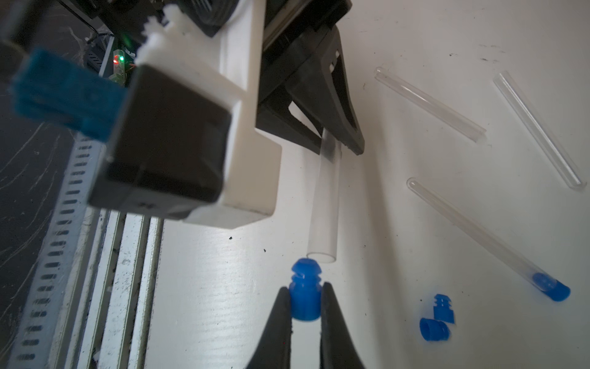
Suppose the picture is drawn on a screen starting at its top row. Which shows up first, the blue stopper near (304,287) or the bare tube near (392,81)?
the bare tube
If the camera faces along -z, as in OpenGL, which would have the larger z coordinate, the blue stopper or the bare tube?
the blue stopper
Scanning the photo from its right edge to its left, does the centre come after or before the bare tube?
after
